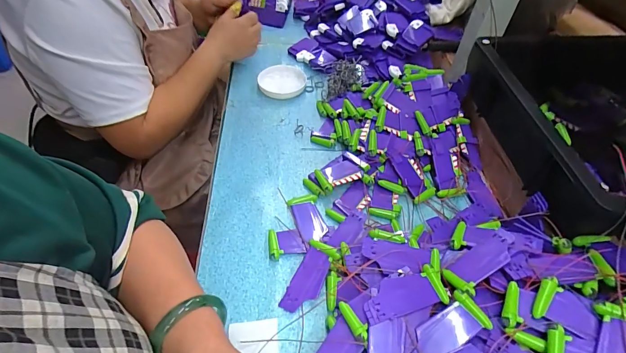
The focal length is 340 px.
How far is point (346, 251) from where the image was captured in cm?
41.4

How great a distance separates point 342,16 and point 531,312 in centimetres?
64.8

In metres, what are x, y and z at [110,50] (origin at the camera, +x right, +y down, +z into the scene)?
(-0.308, -0.191, 0.520)

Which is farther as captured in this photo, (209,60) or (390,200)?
(209,60)

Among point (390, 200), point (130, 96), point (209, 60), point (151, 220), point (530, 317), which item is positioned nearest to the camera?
point (530, 317)

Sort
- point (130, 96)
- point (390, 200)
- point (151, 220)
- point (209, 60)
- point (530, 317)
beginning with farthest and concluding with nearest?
point (209, 60) > point (130, 96) > point (390, 200) > point (151, 220) > point (530, 317)

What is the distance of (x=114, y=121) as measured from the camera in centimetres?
55.9

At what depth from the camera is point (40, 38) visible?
1.587ft

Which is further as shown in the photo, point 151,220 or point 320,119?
point 320,119

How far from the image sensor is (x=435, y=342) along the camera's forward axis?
1.107 ft

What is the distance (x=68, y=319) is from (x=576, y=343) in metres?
0.40

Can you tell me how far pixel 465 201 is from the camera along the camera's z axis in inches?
19.54

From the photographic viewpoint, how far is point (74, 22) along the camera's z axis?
18.95 inches

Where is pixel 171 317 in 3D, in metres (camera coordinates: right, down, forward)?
(-0.128, 0.126, 0.307)

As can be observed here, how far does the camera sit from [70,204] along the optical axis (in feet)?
0.91

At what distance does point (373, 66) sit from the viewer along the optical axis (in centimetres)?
69.5

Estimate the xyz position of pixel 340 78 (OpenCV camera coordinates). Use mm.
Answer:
(51, -182, 635)

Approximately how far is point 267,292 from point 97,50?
1.419ft

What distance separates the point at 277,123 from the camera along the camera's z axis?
23.78 inches

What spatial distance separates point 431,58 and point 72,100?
649 millimetres

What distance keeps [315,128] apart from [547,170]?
34.1 centimetres

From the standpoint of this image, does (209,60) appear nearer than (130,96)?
No

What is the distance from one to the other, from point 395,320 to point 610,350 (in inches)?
6.95
